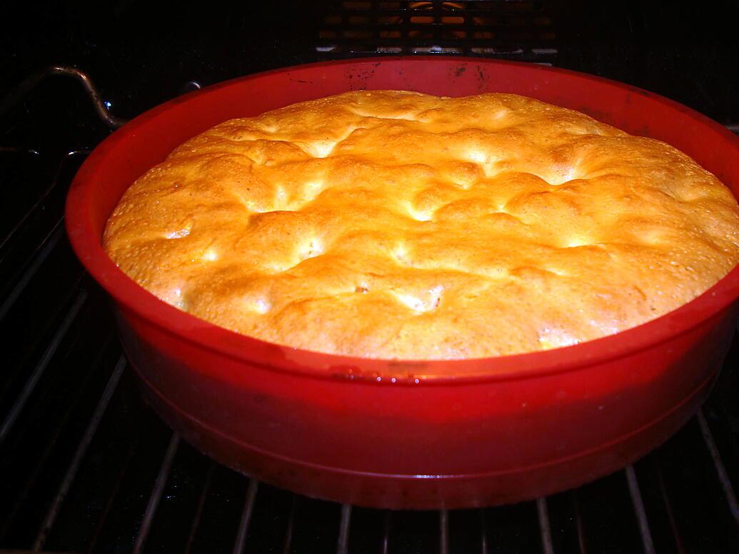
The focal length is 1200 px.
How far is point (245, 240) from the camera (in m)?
0.494
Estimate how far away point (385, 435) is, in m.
0.429
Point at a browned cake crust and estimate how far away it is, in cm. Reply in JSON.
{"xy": [428, 225], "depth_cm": 50.6}
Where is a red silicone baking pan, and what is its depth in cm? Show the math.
Location: (405, 396)
Edges: (117, 319), (729, 329)
Size in pixels = √((729 − 117)² + (329 − 319)²) = 612 px
True size ≈ 22.8 cm
Distance = focal length × true size / size in pixels = 1200 × 22.8 / 612 = 44.7 cm
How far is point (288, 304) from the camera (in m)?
0.456
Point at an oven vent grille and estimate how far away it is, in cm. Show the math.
Location: (438, 15)
Edges: (324, 15), (550, 16)
Size in pixels = √((550 − 324)² + (16 − 15)²) = 226 px
True size ≈ 12.2 cm
Distance = focal length × true size / size in pixels = 1200 × 12.2 / 226 = 64.8 cm
